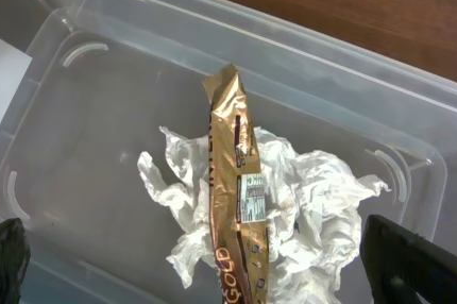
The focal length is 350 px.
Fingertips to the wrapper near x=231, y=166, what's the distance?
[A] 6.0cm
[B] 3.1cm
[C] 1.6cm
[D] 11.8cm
[D]
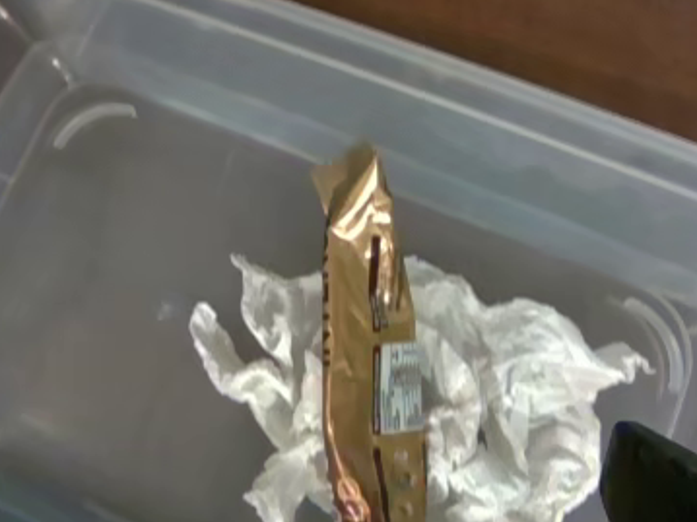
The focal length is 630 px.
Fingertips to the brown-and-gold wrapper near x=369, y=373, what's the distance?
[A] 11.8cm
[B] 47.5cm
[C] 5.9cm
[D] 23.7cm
[A]
